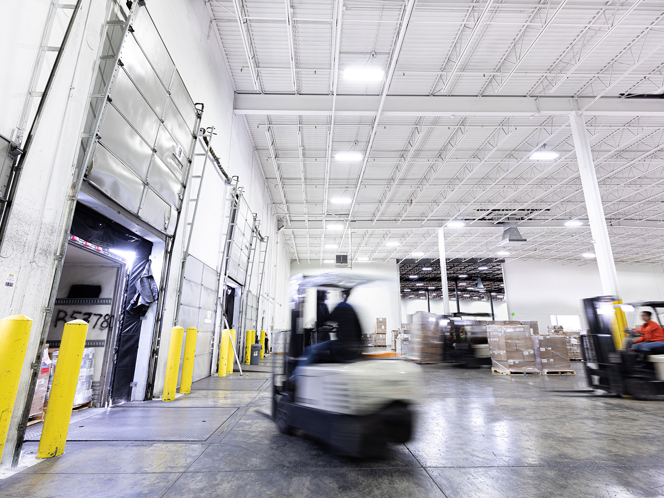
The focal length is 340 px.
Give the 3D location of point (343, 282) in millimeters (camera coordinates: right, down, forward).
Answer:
(157, 448, 4443)

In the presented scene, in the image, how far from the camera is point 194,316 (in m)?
8.28

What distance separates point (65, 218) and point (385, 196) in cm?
1674

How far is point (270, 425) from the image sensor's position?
15.5 ft

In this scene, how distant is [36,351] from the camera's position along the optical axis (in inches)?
136

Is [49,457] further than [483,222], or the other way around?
[483,222]

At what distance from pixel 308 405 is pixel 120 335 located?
14.1 ft

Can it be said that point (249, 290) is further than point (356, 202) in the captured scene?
No

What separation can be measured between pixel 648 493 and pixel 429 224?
19442mm

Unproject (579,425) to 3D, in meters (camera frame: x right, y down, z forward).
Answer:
(3.65, 2.60, 5.01)

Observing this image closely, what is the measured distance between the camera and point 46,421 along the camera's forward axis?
11.0 ft

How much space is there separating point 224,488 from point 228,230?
8.55m

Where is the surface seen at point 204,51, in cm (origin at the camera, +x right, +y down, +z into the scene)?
(-329, -510, 867)

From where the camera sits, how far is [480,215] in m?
21.2

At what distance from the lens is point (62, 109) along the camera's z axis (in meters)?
3.75

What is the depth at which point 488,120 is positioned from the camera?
42.6 ft

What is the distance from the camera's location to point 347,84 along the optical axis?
11.2 m

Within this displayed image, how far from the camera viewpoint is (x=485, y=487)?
9.64ft

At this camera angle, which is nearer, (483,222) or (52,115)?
(52,115)

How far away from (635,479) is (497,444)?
125cm

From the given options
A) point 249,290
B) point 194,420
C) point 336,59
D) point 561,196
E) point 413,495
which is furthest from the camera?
point 561,196

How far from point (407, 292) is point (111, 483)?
44.9m

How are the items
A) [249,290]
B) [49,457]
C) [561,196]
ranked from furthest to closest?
[561,196], [249,290], [49,457]
